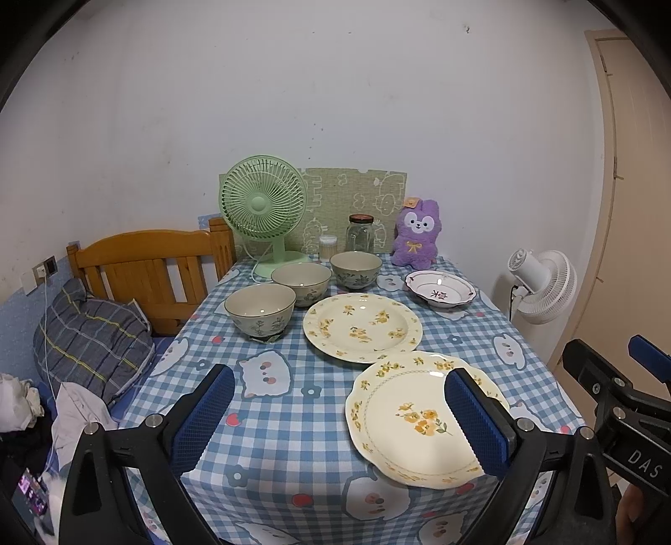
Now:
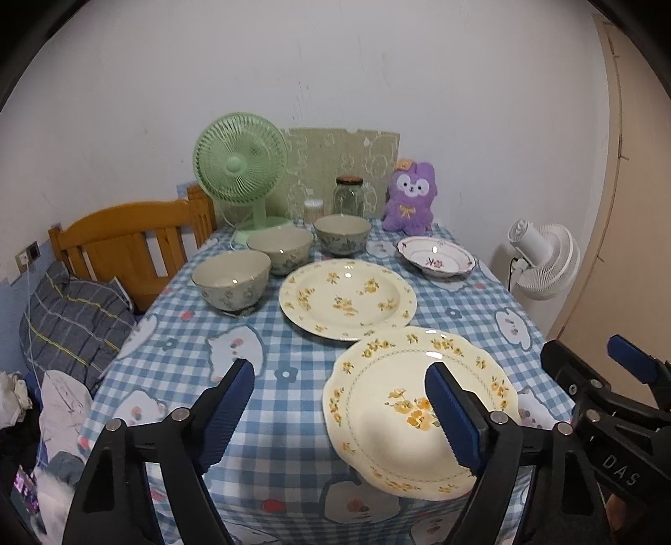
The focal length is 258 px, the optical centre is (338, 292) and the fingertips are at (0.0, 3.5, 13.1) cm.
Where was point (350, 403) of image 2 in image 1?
[367, 414]
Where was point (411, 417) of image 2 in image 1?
[418, 425]
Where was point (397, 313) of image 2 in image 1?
[405, 340]
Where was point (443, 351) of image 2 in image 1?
[445, 371]
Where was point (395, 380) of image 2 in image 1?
[404, 396]
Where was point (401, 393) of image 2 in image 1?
[409, 406]
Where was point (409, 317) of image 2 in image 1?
[416, 344]
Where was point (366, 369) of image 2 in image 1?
[380, 387]
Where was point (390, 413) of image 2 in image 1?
[401, 422]
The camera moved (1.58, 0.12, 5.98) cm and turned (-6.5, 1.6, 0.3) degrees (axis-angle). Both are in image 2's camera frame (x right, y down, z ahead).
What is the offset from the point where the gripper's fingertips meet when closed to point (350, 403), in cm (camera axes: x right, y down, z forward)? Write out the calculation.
Same point in image 1: (367, 414)
Lens distortion: too large to triangulate
Estimated depth ≈ 25.0 cm
Right of the camera ≈ 1.3 cm
Down from the camera ≈ 11.5 cm
Offset = (right, down, depth) - fingertips = (1.3, 11.5, 25.0) - (0.0, 3.5, 13.1) = (1.3, 8.0, 11.9) cm
Would the fingertips close on that exact spot? no
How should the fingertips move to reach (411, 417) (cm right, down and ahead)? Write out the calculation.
Same point in image 1: (418, 425)
Lens distortion: too large to triangulate
Estimated depth ≈ 24.2 cm
Right of the camera ≈ 7.7 cm
Down from the camera ≈ 13.2 cm
Offset = (right, down, depth) - fingertips = (7.7, 13.2, 24.2) - (0.0, 3.5, 13.1) = (7.7, 9.7, 11.1) cm
Would the fingertips close on that exact spot? no
